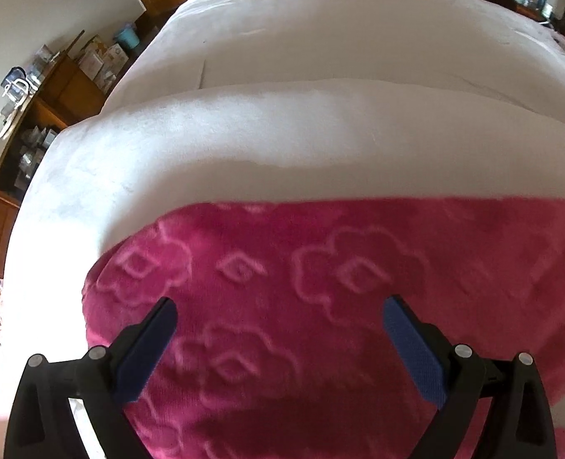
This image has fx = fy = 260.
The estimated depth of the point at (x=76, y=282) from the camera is 23.8 cm.
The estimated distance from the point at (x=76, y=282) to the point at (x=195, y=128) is 23.6 cm.
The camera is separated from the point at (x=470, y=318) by 15.7 cm.
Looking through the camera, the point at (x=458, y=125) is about 20.9 cm away.
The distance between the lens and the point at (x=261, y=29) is 52.2 cm.
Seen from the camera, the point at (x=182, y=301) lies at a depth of 18.9 cm.
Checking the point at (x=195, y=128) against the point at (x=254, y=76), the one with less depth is the point at (x=195, y=128).
